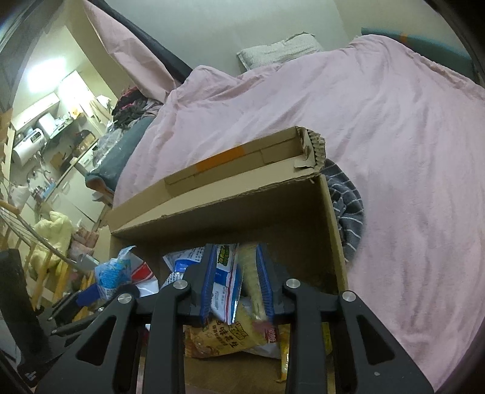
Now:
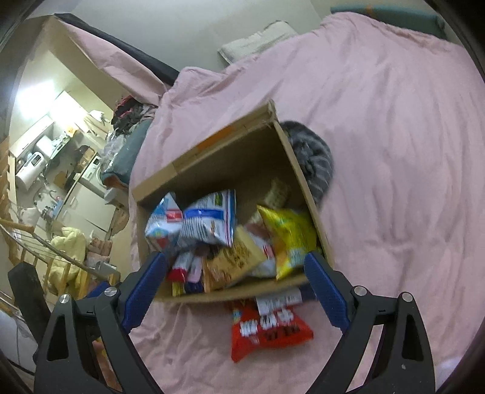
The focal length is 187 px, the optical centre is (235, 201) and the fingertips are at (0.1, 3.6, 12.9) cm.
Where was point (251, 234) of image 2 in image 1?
[253, 315]
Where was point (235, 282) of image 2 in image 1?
[224, 354]
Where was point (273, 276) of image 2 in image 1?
[270, 357]
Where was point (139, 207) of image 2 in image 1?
[114, 238]
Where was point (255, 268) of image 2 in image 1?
[250, 348]
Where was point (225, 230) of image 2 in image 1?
[226, 301]
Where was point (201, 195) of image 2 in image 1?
[201, 242]
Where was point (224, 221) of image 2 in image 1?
[226, 287]
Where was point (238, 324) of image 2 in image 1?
out of view
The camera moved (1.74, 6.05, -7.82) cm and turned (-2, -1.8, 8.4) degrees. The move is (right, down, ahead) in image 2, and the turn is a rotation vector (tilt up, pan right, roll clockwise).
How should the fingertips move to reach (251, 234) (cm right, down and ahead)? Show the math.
Match in image 1: (253, 315)
Lens distortion: too large to triangulate
Estimated depth ~ 24.8 cm
Right of the camera = (x - centre x) * depth / focal length = (251 - 235) * 24.8 / 187 = 2.1 cm
Down from the camera = (y - centre y) * depth / focal length = (234 - 201) * 24.8 / 187 = 4.4 cm
From the fingertips = (right, down, depth) - fingertips = (2.1, 4.4, 24.8) - (0.1, 3.6, 12.9) = (2.0, 0.8, 11.9) cm
Between the fingers? no
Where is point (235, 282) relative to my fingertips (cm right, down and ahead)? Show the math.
Match in image 1: (224, 354)
Lens distortion: too large to triangulate
Estimated depth ~ 25.3 cm
Right of the camera ~ 0.1 cm
Down from the camera ~ 11.6 cm
From the fingertips = (right, down, depth) - fingertips = (0.1, 11.6, 25.3) - (0.1, 3.6, 12.9) = (0.0, 8.0, 12.4) cm
Between the fingers? no
